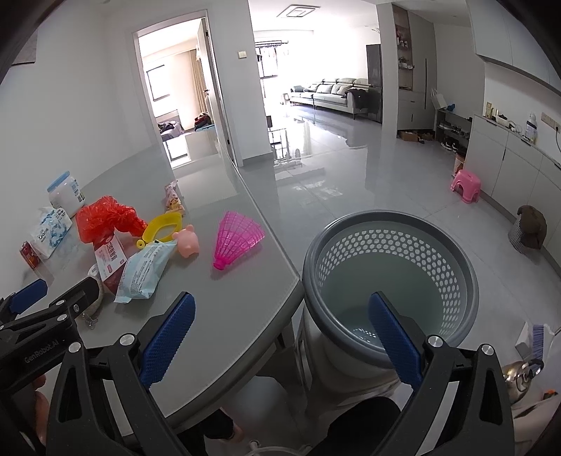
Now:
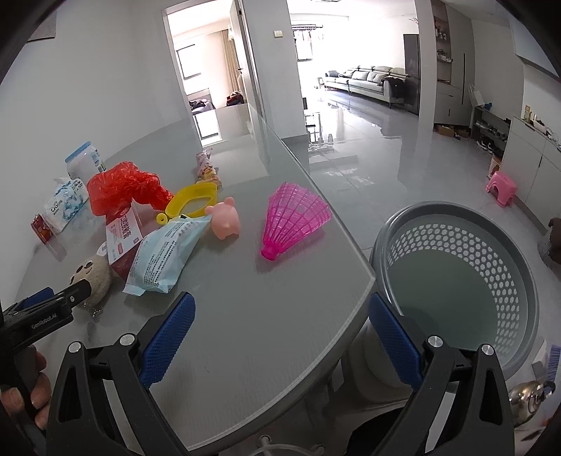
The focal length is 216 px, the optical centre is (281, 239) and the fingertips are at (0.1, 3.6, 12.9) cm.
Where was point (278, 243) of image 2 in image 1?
[225, 257]
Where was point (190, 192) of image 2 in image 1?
[160, 221]
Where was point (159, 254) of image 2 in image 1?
[140, 270]
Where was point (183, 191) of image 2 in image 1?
[155, 220]
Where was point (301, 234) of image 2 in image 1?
[242, 249]
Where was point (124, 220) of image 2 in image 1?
[110, 246]
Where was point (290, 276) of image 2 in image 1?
[234, 280]
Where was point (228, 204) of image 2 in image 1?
[189, 230]
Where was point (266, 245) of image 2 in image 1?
[216, 259]
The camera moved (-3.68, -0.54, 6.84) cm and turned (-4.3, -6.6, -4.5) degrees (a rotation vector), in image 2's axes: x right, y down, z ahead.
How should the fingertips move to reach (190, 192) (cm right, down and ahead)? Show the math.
In image 1: (160, 221)
Lens distortion: too large to triangulate
Estimated depth ≈ 29.9 cm
Right of the camera ≈ -13.7 cm
Down from the camera ≈ -7.1 cm
From the fingertips = (right, down, depth) − fingertips = (-13.7, -7.1, 29.9) − (0.1, 3.6, 12.9) = (-13.8, -10.7, 17.0) cm
Is that point where the fingertips would close? no
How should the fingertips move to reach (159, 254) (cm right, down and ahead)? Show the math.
In image 1: (140, 270)
Lens distortion: too large to triangulate
Estimated depth ≈ 17.9 cm
Right of the camera ≈ -11.4 cm
Down from the camera ≈ 1.4 cm
From the fingertips = (right, down, depth) − fingertips = (-11.4, 1.4, 17.9) − (0.1, 3.6, 12.9) = (-11.5, -2.2, 5.0) cm
Is that point where the fingertips would close? no
